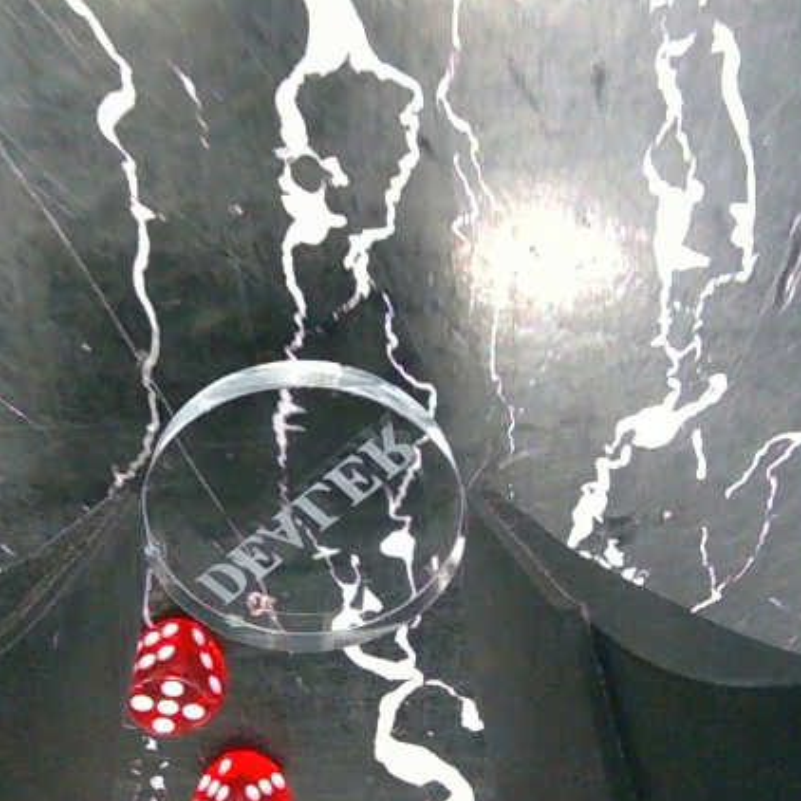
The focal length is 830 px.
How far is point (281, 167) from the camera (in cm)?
14.0
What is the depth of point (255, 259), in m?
0.147
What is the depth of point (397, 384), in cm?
15.9
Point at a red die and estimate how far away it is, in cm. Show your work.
Pixel: (179, 672)
Endpoints: (178, 617), (178, 733)
Span in the image = 733 - 617 = 116 px
Actual span ≈ 2.4 cm
Depth = focal length × actual span / span in the image = 830 × 2.4 / 116 = 17.2 cm
